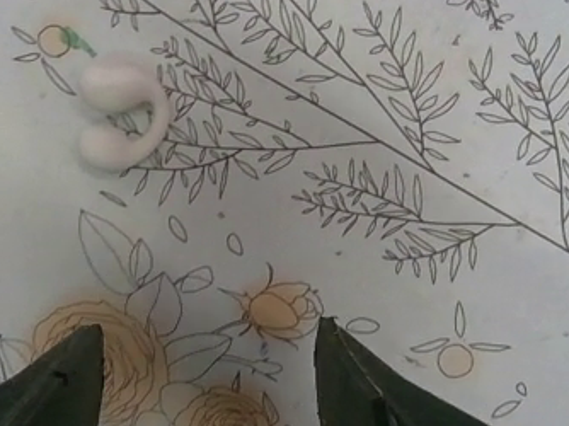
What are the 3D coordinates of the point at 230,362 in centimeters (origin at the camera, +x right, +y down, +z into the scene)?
(-1.5, 4.1, 18.0)

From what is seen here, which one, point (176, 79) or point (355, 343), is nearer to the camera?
point (355, 343)

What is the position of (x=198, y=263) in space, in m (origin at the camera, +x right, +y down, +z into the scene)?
(-0.023, 0.013, 0.176)

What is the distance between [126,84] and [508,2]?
9.1 centimetres

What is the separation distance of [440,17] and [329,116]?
0.034 meters

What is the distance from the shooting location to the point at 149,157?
172 mm

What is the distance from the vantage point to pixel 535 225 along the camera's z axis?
0.170 m

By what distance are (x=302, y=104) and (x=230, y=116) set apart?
0.018m

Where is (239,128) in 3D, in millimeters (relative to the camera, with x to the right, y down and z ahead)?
(-12, -21, 169)

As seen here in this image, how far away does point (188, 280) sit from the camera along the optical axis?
0.177m

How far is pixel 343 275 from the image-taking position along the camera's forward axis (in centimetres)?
17.5

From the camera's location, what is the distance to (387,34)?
164 mm

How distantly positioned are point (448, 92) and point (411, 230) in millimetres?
34

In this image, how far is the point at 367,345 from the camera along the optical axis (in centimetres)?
17.8

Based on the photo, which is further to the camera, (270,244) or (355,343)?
(270,244)

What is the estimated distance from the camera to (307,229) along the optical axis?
0.173m

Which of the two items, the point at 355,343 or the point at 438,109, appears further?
the point at 438,109

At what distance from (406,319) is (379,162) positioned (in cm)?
4.1

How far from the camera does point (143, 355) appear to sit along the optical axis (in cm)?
18.1

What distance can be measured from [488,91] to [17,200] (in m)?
0.123

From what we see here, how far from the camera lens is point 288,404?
0.597ft
